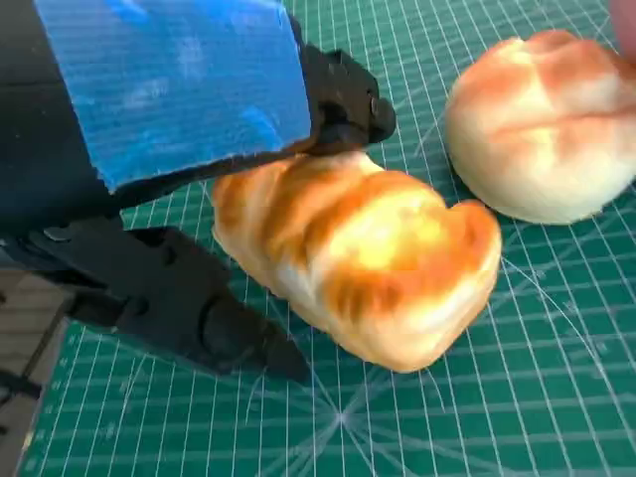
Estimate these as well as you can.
[request] How far apart are the point at [484, 26] and the bun @ [543, 124] in real space, point to point (cm)?
[reply] approx. 13.3 cm
[request] Range to the bun @ [543, 124] (cm)?
[reply] approx. 13.4 cm
[request] For the point at [545, 400] and the point at [492, 35], which is farther from the camera?
[reply] the point at [492, 35]
[request] Quick check: how far is the point at [399, 170] from the point at [577, 375] (cm)?
[reply] approx. 10.8 cm
[request] Tell me the distance from the viewpoint to the point at [484, 26]. Report lengths in cm.
[reply] approx. 23.1 cm
[request] What distance is the point at [577, 375] from the camera at (cm)?
[reply] approx. 12.4 cm
[request] What distance separates the point at [399, 170] from the camera (cm)?
[reply] approx. 18.6 cm
